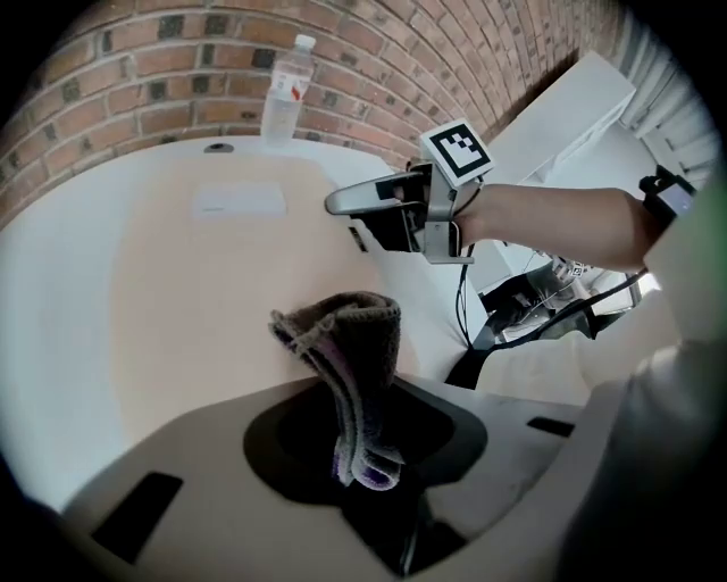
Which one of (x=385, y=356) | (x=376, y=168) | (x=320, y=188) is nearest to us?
(x=385, y=356)

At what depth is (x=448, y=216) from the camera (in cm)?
16.1

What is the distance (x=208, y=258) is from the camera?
0.346ft

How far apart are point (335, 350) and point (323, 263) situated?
0.313ft

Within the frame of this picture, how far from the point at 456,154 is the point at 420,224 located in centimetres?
8.7

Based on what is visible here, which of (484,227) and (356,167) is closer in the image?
(484,227)

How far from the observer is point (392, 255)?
12.09 inches

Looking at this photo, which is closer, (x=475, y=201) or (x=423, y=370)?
(x=475, y=201)

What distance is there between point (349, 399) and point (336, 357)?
2.7 cm

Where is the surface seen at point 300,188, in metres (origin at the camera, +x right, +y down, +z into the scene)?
(-0.073, -0.125, 0.182)

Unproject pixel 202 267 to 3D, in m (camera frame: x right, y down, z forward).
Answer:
(-0.119, -0.018, 0.101)

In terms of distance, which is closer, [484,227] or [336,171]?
[484,227]

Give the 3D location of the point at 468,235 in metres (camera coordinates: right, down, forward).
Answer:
(0.126, -0.066, 0.178)

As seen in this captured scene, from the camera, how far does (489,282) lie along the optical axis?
82.0cm

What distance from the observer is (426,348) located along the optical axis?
10.26 inches

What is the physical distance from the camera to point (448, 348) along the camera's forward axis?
0.939ft

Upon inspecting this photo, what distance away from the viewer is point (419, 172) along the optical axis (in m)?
0.150

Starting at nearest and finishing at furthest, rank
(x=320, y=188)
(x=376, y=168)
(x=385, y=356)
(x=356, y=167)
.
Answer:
(x=385, y=356) → (x=320, y=188) → (x=356, y=167) → (x=376, y=168)

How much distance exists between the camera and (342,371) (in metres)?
0.081

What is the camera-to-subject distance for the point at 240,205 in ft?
0.444

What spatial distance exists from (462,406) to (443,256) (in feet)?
0.540

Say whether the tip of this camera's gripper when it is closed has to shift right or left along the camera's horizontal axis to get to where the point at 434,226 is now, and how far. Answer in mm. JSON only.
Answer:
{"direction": "right", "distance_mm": 73}

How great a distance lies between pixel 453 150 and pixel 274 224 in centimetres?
19.1

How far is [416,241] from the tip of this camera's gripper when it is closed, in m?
0.154

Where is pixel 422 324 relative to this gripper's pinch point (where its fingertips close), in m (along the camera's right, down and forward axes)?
(0.093, 0.002, 0.165)

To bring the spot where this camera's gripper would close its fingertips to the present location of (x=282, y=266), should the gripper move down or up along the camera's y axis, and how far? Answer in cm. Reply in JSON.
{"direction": "up", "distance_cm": 7.4}

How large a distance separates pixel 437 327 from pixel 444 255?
0.513 feet
